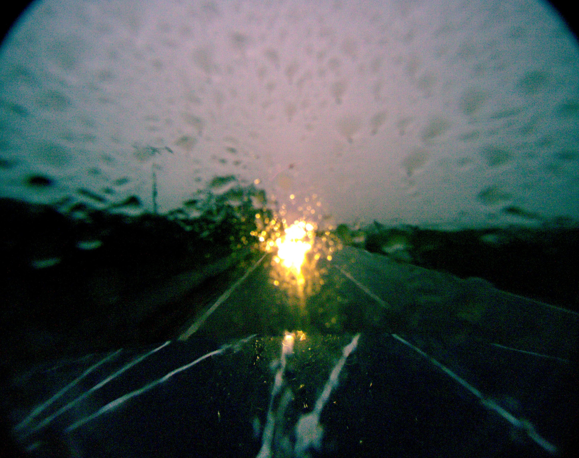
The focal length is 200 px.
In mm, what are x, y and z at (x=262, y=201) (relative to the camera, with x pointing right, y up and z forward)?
(-6815, 7290, 49775)

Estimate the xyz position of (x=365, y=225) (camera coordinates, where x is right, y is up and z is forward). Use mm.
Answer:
(892, 70, 2419)

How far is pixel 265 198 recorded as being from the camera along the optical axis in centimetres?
4850

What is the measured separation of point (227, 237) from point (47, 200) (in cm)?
1502

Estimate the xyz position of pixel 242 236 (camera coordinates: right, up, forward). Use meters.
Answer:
(-7.21, -0.75, 30.25)

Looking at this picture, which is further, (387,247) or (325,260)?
(387,247)

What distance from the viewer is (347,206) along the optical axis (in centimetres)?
253

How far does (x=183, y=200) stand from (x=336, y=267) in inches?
2079

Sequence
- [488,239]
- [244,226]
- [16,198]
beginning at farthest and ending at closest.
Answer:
[488,239], [244,226], [16,198]

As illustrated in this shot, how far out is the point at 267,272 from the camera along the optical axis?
315 inches

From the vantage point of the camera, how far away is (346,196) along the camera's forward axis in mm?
2427

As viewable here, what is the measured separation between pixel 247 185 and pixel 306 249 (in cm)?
2741

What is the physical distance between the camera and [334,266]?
9026 millimetres

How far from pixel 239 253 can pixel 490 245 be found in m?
34.3

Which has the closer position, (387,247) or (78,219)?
(78,219)

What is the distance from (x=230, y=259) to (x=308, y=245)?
908 centimetres

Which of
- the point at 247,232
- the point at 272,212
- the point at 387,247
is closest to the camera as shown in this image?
the point at 387,247

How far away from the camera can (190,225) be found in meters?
18.8

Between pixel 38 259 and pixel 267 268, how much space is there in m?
7.49

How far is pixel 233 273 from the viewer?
28.3 feet

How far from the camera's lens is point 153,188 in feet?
95.2

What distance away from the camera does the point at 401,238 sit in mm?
49381

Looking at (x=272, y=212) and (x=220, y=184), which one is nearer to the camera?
(x=220, y=184)
